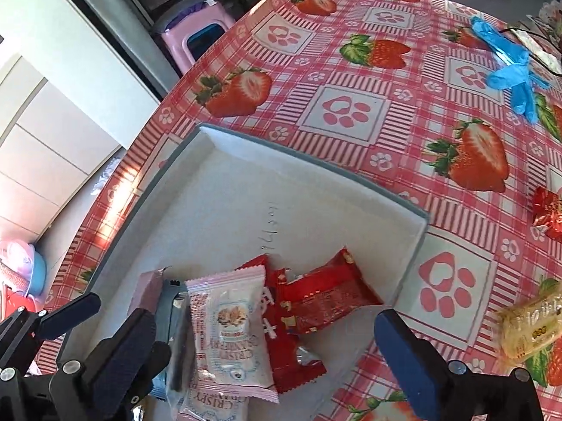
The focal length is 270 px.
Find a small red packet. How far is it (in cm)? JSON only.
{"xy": [325, 294], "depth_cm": 14.3}
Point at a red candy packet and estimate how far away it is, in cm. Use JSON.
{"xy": [296, 366], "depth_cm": 14.6}
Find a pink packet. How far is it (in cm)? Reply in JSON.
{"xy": [231, 351], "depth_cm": 13.4}
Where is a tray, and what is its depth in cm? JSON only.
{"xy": [231, 198], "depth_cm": 21.9}
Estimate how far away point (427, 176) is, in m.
0.175
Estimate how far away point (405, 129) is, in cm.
19.4
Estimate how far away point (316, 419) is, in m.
0.143
